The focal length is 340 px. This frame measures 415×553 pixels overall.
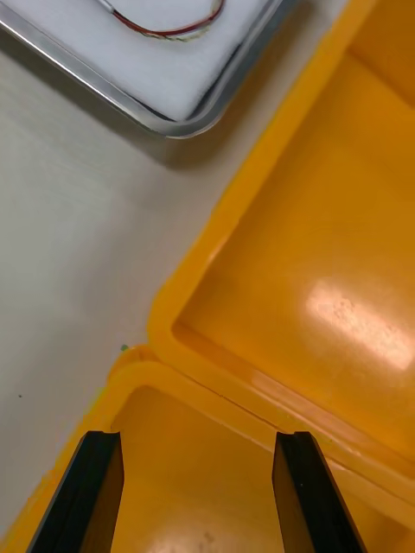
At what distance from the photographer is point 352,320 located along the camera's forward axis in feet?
0.963

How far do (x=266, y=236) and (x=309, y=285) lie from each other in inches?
2.20

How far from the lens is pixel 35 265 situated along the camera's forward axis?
0.796ft

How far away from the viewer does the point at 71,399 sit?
25.6 centimetres

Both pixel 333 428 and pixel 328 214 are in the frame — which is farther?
pixel 328 214

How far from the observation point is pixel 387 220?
29.6 centimetres

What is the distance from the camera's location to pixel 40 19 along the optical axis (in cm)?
24.0

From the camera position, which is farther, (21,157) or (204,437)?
(204,437)

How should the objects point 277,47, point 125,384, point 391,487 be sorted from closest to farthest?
point 125,384 < point 391,487 < point 277,47

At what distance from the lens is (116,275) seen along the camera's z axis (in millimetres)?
258

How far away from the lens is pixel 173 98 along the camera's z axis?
0.852 feet

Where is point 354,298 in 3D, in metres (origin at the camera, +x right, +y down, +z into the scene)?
(0.133, 0.019, 0.293)

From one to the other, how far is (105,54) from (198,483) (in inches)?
13.37

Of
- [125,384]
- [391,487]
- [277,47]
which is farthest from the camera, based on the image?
[277,47]

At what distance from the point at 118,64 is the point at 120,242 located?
13.2 centimetres

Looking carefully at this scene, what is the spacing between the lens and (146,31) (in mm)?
253

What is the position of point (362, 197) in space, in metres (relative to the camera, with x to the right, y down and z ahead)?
(0.140, -0.068, 0.292)

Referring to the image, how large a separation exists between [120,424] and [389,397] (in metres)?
0.235

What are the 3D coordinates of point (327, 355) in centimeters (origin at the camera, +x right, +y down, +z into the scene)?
(10.8, 6.8, 29.0)

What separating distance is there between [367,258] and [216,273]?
0.134 metres

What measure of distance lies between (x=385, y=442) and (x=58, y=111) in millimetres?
386

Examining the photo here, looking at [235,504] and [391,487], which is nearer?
[391,487]

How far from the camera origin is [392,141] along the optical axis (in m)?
0.296
